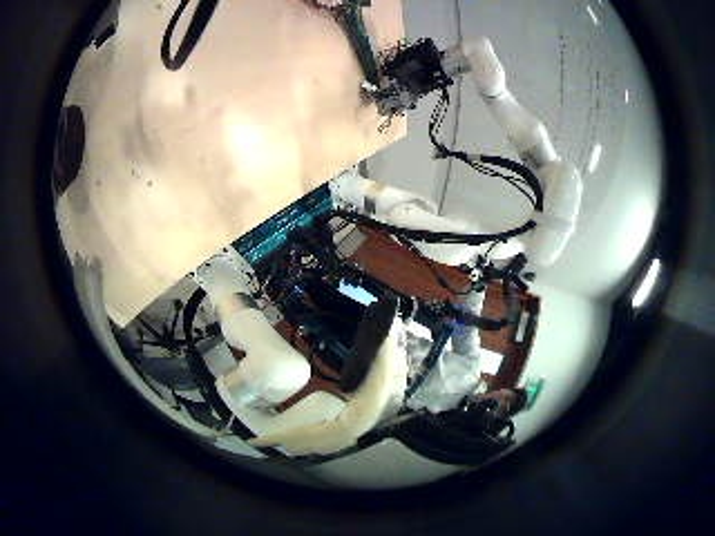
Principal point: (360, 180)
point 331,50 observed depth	0.339 meters
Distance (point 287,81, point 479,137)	1.082 meters
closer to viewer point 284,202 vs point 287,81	Point 287,81
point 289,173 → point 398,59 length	0.385 meters
